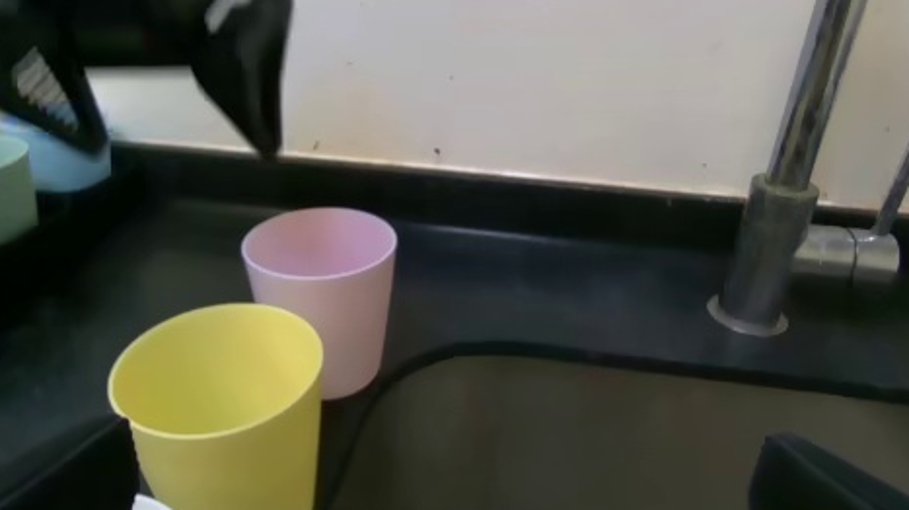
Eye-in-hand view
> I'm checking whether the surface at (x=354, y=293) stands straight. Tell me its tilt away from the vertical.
7 degrees
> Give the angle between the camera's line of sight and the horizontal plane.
31 degrees
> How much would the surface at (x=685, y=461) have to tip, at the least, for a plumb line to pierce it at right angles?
5 degrees
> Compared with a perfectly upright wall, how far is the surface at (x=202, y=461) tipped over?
1 degree
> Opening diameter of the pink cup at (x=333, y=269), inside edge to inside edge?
7 cm
